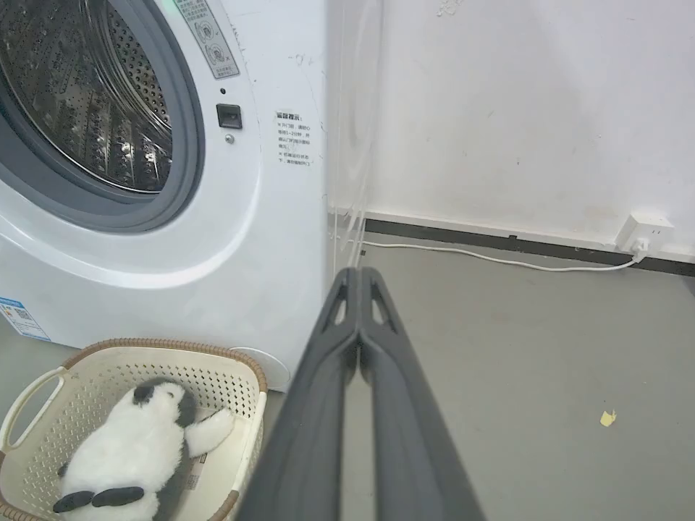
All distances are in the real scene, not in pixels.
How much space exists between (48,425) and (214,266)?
1.033ft

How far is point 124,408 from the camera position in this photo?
0.489 metres

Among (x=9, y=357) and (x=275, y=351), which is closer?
(x=275, y=351)

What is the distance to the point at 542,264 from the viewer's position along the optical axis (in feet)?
3.005

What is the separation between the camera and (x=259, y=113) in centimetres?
30.2

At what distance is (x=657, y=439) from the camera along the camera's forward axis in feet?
1.921

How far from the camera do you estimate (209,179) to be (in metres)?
0.378

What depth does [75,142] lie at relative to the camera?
0.528 meters

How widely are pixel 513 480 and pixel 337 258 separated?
441mm

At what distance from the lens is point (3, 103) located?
440 mm

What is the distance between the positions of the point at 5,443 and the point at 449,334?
0.708 metres

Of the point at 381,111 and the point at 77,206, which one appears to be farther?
the point at 381,111

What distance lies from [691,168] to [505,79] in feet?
1.564

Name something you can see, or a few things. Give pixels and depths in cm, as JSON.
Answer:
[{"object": "cream basket", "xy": [105, 362], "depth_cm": 52.0}, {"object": "plush laundry", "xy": [128, 456], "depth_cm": 41.9}, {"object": "washing machine", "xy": [236, 238], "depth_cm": 40.6}]

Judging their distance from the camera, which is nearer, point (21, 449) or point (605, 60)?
point (21, 449)

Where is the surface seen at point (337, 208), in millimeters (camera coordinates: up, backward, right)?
(61, -409, -13)

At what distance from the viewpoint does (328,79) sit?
279 millimetres

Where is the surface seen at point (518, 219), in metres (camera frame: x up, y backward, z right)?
(0.105, -0.891, 0.434)
